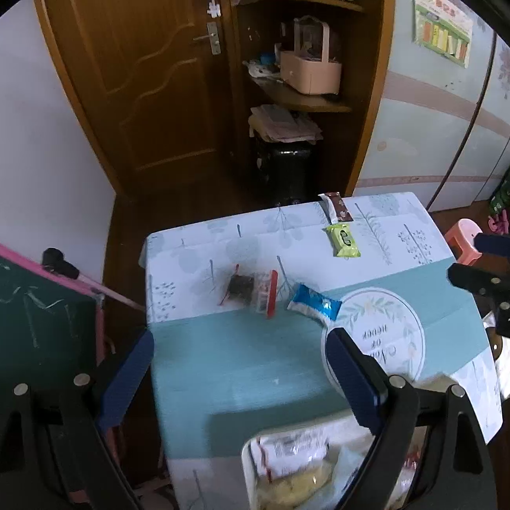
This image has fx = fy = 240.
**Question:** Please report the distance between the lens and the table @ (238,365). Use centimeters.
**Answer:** 34

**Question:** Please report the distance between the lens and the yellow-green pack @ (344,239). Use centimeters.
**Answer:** 41

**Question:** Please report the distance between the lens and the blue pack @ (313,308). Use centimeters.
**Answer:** 35

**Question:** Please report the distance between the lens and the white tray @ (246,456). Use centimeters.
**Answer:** 21

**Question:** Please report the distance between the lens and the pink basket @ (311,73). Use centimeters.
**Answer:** 62

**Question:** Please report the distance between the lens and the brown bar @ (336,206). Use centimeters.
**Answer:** 46

